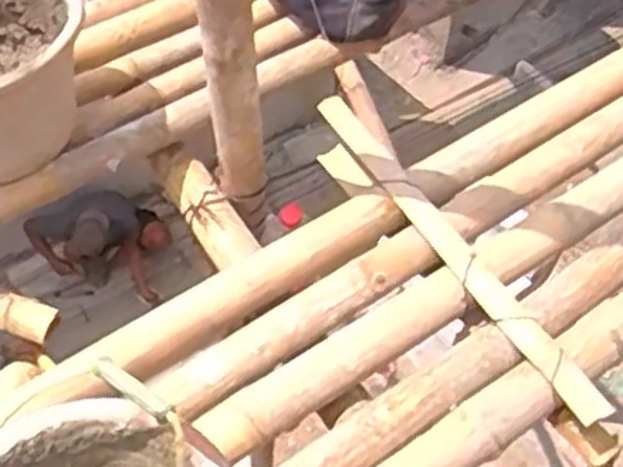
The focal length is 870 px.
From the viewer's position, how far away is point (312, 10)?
1.234 meters

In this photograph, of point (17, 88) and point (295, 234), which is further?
point (295, 234)

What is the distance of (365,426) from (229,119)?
38.4 centimetres

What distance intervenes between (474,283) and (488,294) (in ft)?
0.071

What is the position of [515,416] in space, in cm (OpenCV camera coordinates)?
(22.1, 19.4, 95.6)

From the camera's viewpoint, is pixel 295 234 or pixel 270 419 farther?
pixel 295 234

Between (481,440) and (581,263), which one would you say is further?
(581,263)

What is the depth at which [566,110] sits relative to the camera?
1.171 metres

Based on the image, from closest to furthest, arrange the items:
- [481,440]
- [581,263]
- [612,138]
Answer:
[481,440] < [581,263] < [612,138]

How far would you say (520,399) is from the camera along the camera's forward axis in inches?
37.89

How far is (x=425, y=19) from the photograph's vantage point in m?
1.295

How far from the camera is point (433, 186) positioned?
3.722 feet

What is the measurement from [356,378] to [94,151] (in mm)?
449

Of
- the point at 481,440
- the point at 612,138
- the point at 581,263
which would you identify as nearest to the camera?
the point at 481,440

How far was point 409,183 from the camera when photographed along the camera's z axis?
111.1cm

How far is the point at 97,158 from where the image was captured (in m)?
1.139

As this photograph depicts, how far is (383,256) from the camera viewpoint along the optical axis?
3.495 ft

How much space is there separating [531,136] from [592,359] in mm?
320

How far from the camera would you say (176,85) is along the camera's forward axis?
121.1cm

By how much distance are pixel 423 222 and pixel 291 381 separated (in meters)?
0.256

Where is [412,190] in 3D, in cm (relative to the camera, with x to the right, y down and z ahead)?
(13.0, -5.6, 110.1)

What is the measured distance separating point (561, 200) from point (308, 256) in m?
0.336

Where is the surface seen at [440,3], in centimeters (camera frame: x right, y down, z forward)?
(19.6, -34.8, 127.4)
